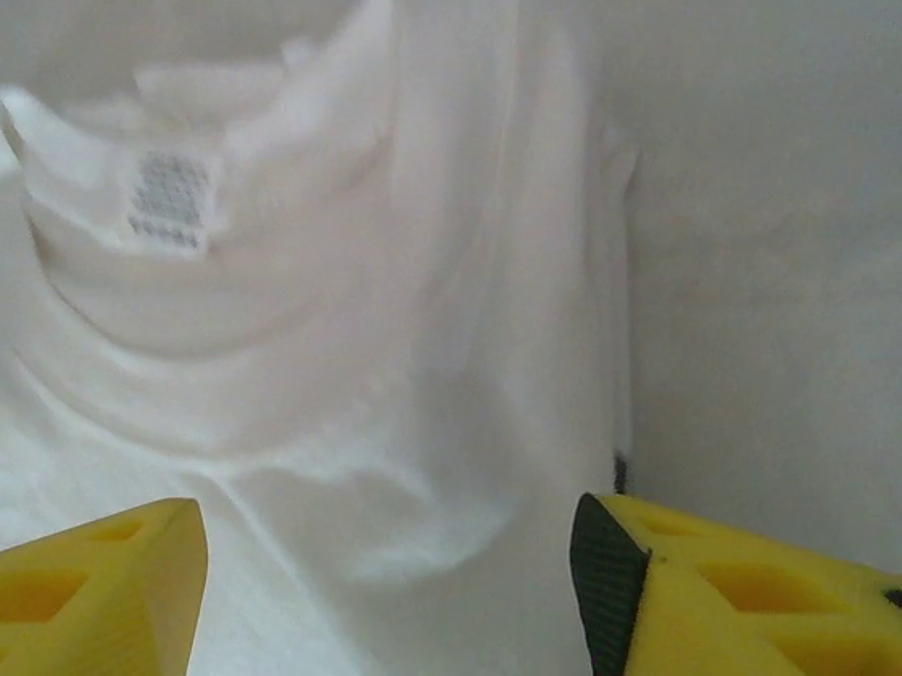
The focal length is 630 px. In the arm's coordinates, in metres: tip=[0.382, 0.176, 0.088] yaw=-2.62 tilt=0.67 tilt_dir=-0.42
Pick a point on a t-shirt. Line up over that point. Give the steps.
T-shirt: pixel (298, 290)
Spot straight below the gripper: (495, 460)
Gap right in the image ≈ -0.047 m
Gap up in the image ≈ 0.040 m
Image right, in the arm's axes = (cos(yaw), sin(yaw)) = (cos(-2.62), sin(-2.62)) = (-0.867, -0.498)
Image up, in the arm's axes = (-sin(yaw), cos(yaw)) = (0.498, -0.867)
Move = gap right × image right + gap up × image up = -0.047 × (-0.867, -0.498) + 0.040 × (0.498, -0.867) = (0.061, -0.011) m
Goal = tip + move = (0.382, 0.176) + (0.061, -0.011) = (0.443, 0.165) m
Distance to move = √(0.061² + (-0.011)²) = 0.062 m
Lined up already (within 0.02 m)? 0.062 ≥ 0.02, so no
